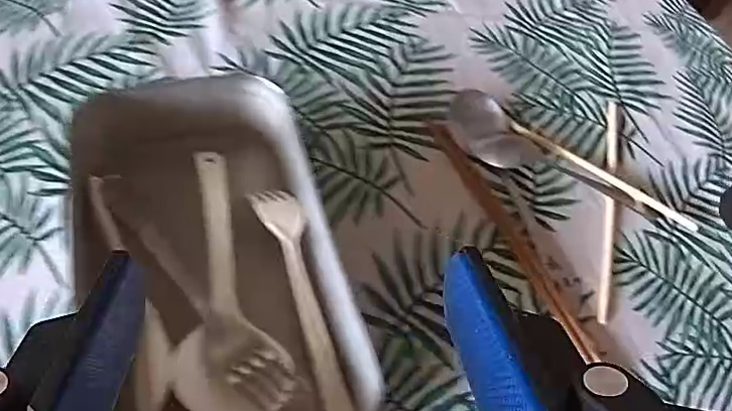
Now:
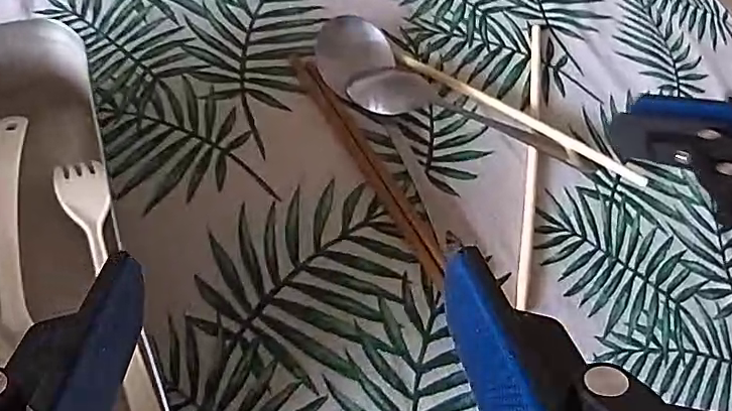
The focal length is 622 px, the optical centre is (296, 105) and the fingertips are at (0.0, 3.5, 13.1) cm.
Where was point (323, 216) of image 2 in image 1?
[458, 243]
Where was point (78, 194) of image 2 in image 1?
[275, 215]
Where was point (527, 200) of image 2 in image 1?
[606, 238]
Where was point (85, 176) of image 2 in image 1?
[278, 202]
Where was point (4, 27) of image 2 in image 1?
[208, 80]
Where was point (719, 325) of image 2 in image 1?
out of view
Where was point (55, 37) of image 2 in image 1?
[258, 92]
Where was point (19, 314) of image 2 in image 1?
[230, 306]
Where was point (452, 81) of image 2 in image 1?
[549, 144]
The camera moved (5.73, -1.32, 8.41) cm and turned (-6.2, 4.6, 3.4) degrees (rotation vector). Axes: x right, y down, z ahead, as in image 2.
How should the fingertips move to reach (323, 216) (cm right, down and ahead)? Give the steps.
Match in image 1: (458, 243)
Lens distortion: too large to triangulate
Depth by eye ≈ 27.9 cm
Right of the camera = (x − centre x) × depth / focal length = (323 − 296) × 27.9 / 622 = 1.2 cm
Down from the camera = (y − centre y) × depth / focal length = (216 − 105) × 27.9 / 622 = 5.0 cm
From the fingertips = (right, down, depth) − fingertips = (1.2, 5.0, 27.9) − (0.0, 3.5, 13.1) = (1.2, 1.5, 14.8) cm
Between the fingers? no
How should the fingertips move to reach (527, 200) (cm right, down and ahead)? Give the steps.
Match in image 1: (606, 238)
Lens distortion: too large to triangulate
Depth by eye ≈ 29.1 cm
Right of the camera ≈ 11.5 cm
Down from the camera ≈ 4.7 cm
From the fingertips = (right, down, depth) − fingertips = (11.5, 4.7, 29.1) − (0.0, 3.5, 13.1) = (11.5, 1.2, 16.0) cm
Between the fingers? no
